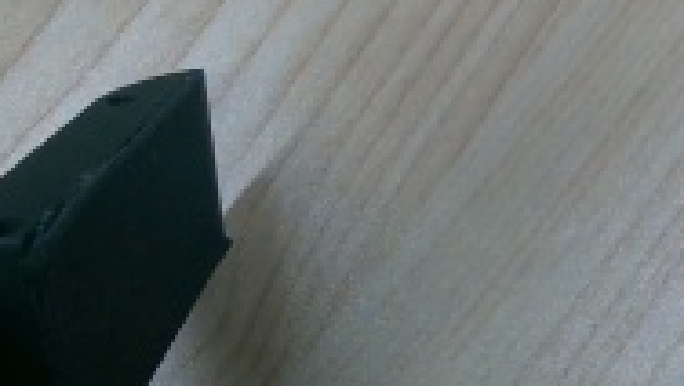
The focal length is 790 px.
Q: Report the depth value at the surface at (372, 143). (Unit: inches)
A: About 4.3 in.
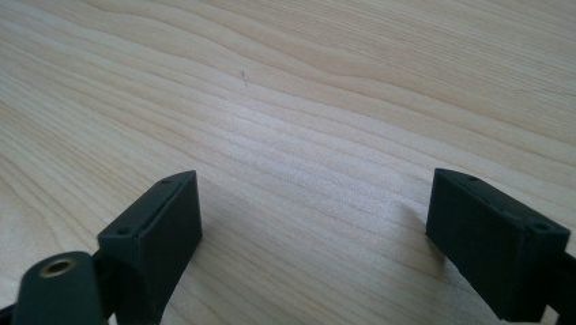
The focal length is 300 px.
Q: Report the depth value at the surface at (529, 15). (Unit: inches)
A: About 6.3 in.
